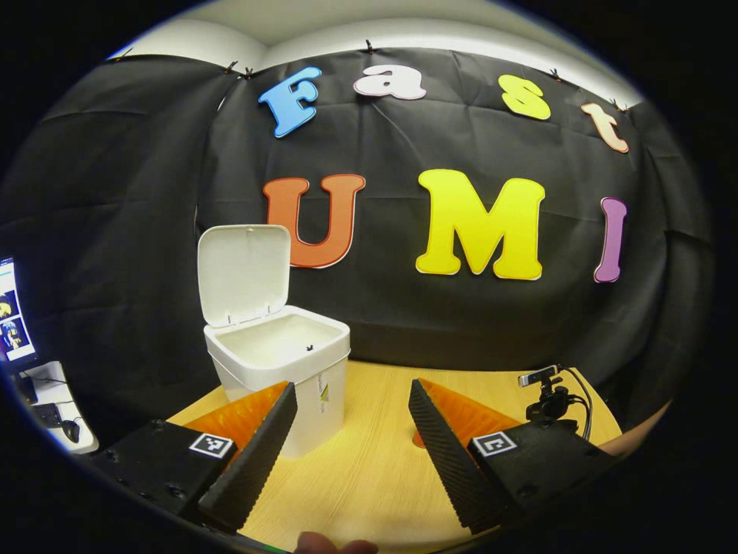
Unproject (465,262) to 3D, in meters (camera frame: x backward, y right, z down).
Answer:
(-0.570, 0.237, -0.041)

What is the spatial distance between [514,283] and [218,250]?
0.64 m

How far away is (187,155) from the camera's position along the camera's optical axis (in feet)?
1.85

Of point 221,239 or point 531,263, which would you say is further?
point 531,263

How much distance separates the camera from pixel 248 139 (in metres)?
0.64

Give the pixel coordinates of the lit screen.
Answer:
(7, 312)

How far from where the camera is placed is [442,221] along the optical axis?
566 millimetres

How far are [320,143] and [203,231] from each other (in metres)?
0.49

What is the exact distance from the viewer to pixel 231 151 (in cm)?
62.8

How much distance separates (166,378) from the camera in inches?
22.19

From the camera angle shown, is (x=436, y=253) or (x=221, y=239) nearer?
(x=221, y=239)

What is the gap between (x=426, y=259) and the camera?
590mm

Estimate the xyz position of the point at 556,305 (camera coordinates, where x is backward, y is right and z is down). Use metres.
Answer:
(-0.530, 0.517, 0.082)

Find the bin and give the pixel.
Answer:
(287, 377)

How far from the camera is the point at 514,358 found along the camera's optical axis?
23.96 inches

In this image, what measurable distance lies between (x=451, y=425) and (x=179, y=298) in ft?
2.81

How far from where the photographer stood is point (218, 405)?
440mm

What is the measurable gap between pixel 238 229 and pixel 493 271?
562 mm

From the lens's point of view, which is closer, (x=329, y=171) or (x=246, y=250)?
(x=246, y=250)
